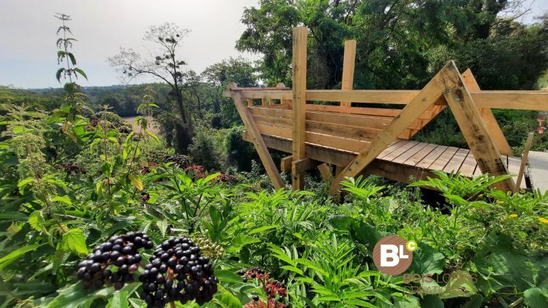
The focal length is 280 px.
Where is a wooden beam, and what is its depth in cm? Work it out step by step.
Position in the image: (347, 157)
Opposite edges: (242, 135), (435, 176)
Size in the image = √((435 - 242)² + (176 - 135)²) = 197 px
Real size ≈ 351.1 cm
Distance from the camera = focal length × real size / size in the image = 280 × 351.1 / 197 = 499.0 cm
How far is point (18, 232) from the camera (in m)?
1.914
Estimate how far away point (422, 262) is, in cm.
211.0
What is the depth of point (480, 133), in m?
3.259
